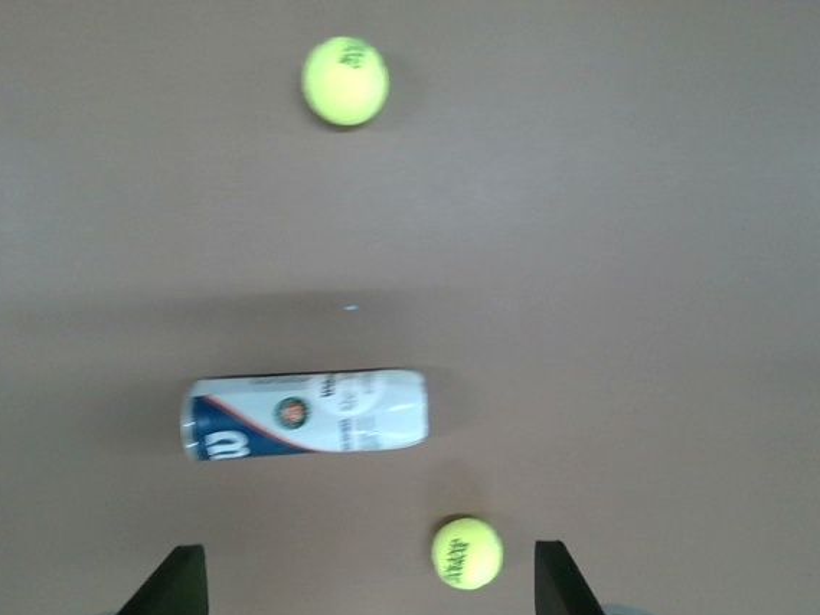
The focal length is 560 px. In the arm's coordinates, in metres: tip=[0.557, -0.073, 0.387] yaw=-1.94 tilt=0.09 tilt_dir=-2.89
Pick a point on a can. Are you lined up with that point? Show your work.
Can: pixel (371, 409)
Where the gripper would land: (371, 332)
Offset right in the picture ≈ -0.002 m
Offset up in the picture ≈ -0.059 m
Picture right, in the arm's axes = (cos(yaw), sin(yaw)) = (cos(-1.94), sin(-1.94)) = (-0.361, -0.933)
Picture up, in the arm's axes = (-sin(yaw), cos(yaw)) = (0.933, -0.361)
Move = offset right * picture right + offset up * picture up = -0.002 * (-0.361, -0.933) + (-0.059) * (0.933, -0.361) = (-0.054, 0.023) m
Target = tip + move = (0.557, -0.073) + (-0.054, 0.023) = (0.503, -0.050) m
Length of the move = sqrt((-0.054)^2 + 0.023^2) = 0.059 m
Lined up (within 0.02 m)? 0.059 >= 0.02, so no
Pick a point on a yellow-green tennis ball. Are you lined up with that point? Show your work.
Yellow-green tennis ball: pixel (345, 78)
Where the gripper would land: (371, 332)
Offset right in the picture ≈ -0.016 m
Offset up in the picture ≈ 0.218 m
Picture right, in the arm's axes = (cos(yaw), sin(yaw)) = (cos(-1.94), sin(-1.94)) = (-0.361, -0.933)
Picture up, in the arm's axes = (-sin(yaw), cos(yaw)) = (0.933, -0.361)
Move = offset right * picture right + offset up * picture up = -0.016 * (-0.361, -0.933) + 0.218 * (0.933, -0.361) = (0.209, -0.064) m
Target = tip + move = (0.557, -0.073) + (0.209, -0.064) = (0.766, -0.137) m
Length of the move = sqrt(0.209^2 + (-0.064)^2) = 0.219 m
Lined up (within 0.02 m)? 0.219 >= 0.02, so no
